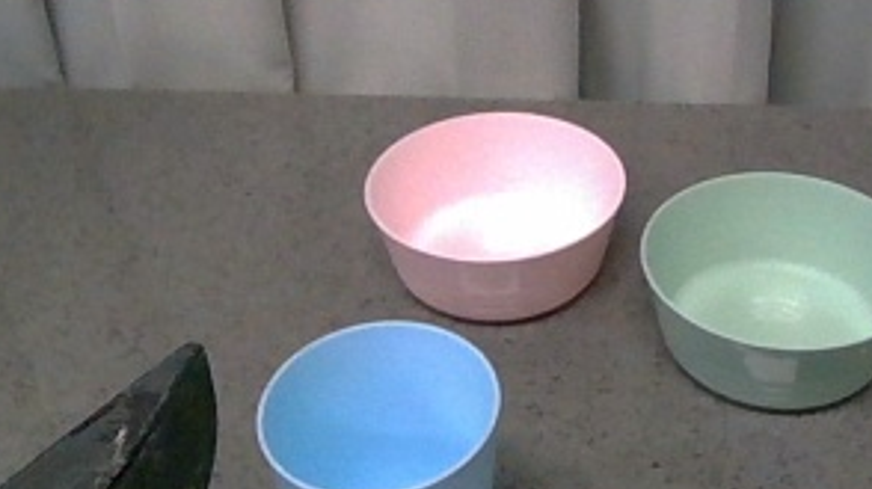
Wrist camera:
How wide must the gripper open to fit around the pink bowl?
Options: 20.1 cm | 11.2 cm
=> 11.2 cm
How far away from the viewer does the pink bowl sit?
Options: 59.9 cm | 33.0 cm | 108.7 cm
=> 59.9 cm
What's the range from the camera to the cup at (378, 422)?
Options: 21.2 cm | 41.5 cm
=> 41.5 cm
